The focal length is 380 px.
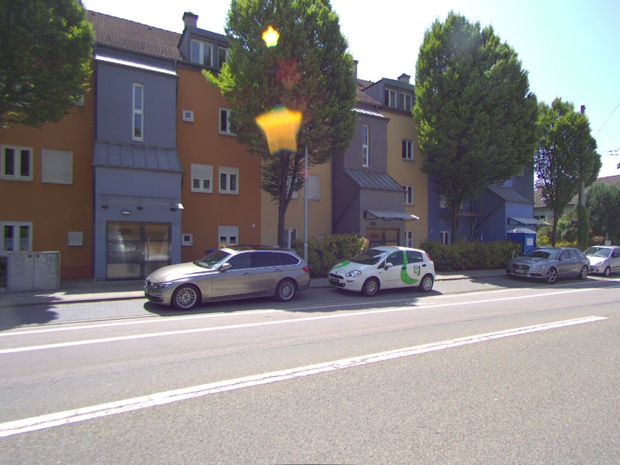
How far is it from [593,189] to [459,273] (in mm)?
26060

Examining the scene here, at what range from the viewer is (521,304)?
346 inches

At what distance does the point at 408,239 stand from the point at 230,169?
464 inches

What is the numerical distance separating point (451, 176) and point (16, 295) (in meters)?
19.5

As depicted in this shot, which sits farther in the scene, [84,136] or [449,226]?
[449,226]

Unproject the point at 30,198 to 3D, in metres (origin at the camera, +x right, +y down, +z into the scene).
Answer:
(-10.53, -1.23, 14.58)

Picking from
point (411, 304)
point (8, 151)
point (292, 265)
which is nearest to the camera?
point (411, 304)

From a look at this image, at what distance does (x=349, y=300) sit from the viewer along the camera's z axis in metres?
10.7

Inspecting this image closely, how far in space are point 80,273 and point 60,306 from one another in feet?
23.1

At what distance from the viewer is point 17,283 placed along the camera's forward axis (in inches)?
424

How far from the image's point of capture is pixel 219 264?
385 inches

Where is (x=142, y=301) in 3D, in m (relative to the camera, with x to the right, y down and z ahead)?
(-4.32, 1.72, 9.94)

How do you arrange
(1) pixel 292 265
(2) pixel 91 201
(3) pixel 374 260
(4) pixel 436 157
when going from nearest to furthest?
(1) pixel 292 265
(3) pixel 374 260
(2) pixel 91 201
(4) pixel 436 157

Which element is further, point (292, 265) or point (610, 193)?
point (610, 193)

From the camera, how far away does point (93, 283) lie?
12443 millimetres

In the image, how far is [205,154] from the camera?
17709mm

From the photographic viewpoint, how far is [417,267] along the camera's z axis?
13205 mm

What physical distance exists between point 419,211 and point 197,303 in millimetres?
17472

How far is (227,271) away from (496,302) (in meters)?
6.84

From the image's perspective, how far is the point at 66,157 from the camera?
15.2m

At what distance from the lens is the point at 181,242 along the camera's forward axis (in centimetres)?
1713

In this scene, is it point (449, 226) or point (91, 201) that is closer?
point (91, 201)

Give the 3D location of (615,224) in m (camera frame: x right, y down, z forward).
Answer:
(26.26, -0.70, 32.37)
